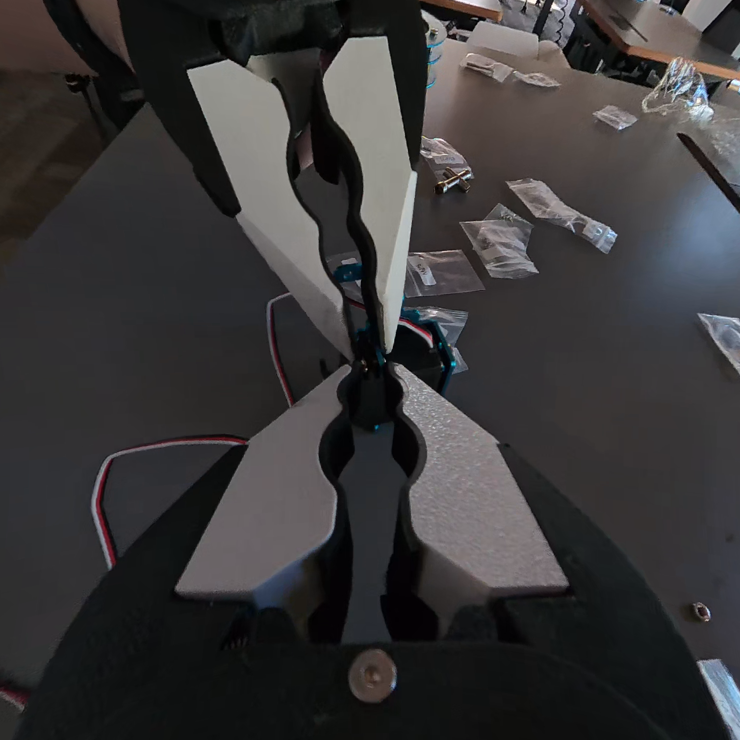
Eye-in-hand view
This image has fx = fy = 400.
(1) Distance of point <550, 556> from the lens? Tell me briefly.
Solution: Depth: 7 cm.
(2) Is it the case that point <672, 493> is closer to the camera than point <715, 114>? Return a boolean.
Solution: true
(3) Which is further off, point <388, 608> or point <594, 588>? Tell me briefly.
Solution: The more distant is point <388, 608>.
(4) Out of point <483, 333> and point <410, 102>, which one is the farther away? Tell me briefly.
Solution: The farther one is point <483, 333>.
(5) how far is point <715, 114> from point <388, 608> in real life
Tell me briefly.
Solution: Estimated: 78 cm.
